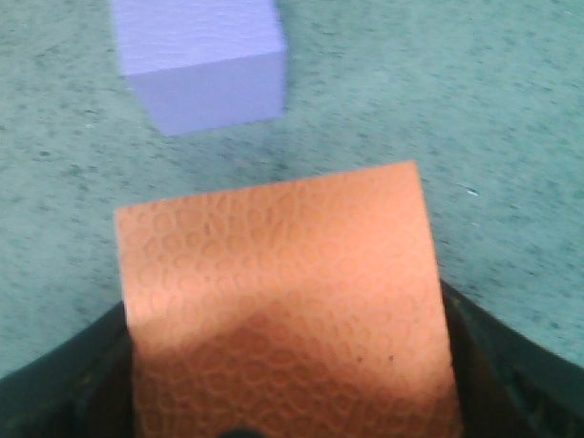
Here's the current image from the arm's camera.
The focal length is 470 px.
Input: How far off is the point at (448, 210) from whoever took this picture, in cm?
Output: Looks like 22.6 cm.
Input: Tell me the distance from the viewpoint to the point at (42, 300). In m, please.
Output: Roughly 0.210 m from the viewpoint.
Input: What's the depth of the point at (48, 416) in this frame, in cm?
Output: The camera is 6.4 cm from the point at (48, 416).
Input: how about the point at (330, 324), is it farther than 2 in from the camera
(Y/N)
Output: Y
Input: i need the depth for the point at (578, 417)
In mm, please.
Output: About 62 mm from the camera.
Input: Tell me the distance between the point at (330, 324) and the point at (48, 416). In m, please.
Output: approx 0.048 m
